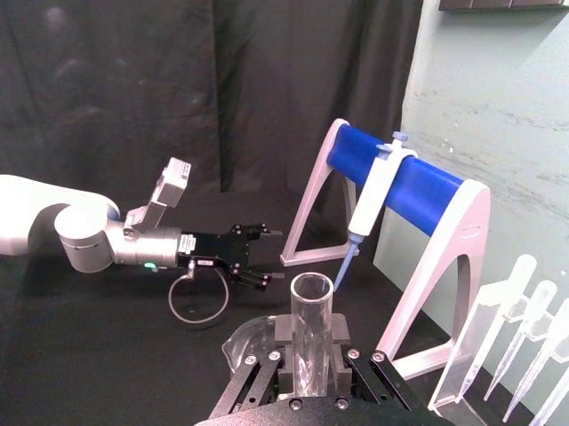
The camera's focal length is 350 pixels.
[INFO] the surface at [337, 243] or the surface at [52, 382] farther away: the surface at [337, 243]
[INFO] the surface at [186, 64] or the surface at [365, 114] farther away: the surface at [365, 114]
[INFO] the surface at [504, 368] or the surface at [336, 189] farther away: the surface at [336, 189]
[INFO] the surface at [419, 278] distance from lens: 38.6 cm
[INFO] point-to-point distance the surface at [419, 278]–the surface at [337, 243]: 37.1 cm
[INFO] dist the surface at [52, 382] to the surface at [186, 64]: 62.9 cm
